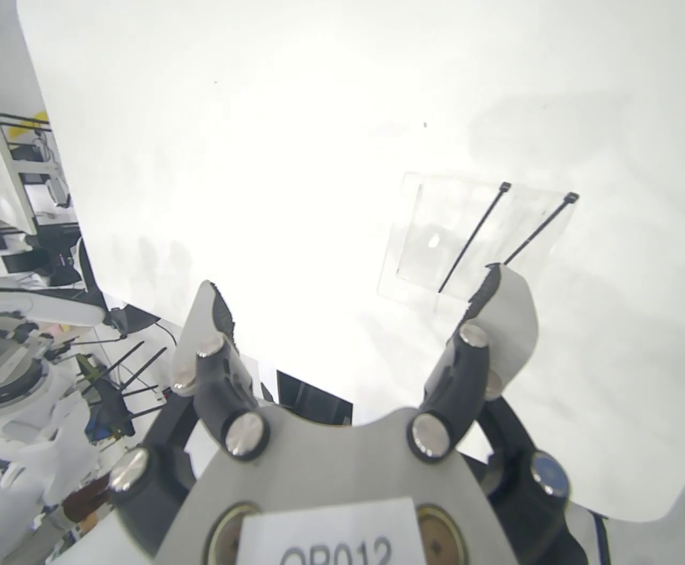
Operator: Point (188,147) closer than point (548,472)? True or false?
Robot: false
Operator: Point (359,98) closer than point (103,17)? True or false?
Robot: true
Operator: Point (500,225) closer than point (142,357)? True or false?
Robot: true
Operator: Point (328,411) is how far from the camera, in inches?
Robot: 33.1
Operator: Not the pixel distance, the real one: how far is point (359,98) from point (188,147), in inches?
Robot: 9.8
